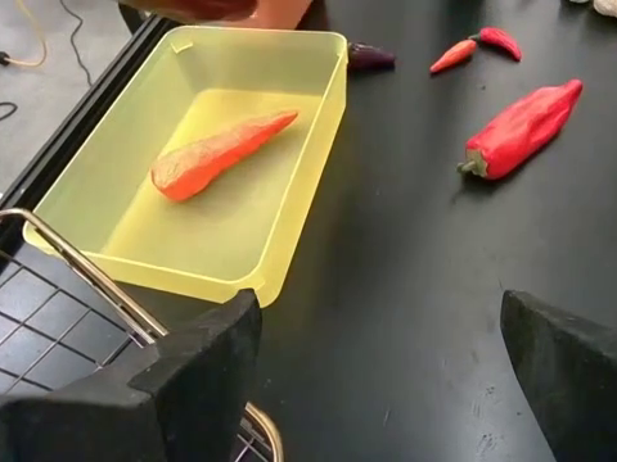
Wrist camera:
How far from the camera would you say pixel (196, 406) is? Use millimeters. Answer in a sentence.
=> Pixel (196, 406) sits about 72 millimetres away.
How far from the camera would you say the carrot near (225, 153) is? Use millimeters. Answer in a sentence.
=> The carrot near (225, 153) sits about 377 millimetres away.
How far from the camera would you say pixel (458, 288) is? Use millimeters. Answer in a sentence.
=> Pixel (458, 288) sits about 297 millimetres away.
How far from the camera would you say pixel (22, 303) is? Use millimeters. Answer in a sentence.
=> Pixel (22, 303) sits about 366 millimetres away.
How far from the camera would you say pixel (572, 359) is? Use millimeters. Answer in a sentence.
=> Pixel (572, 359) sits about 73 millimetres away.
How far from the camera would you say pixel (366, 422) is? Use millimeters. Answer in a sentence.
=> Pixel (366, 422) sits about 263 millimetres away.
Tell me how far into the scene pixel (26, 345) sits, measured from the camera. Use millimeters. Tell me briefly.
=> Roughly 343 millimetres from the viewpoint.
Give me the depth of pixel (320, 243). Use millimeters. Tell me briefly.
=> 340 millimetres or so.
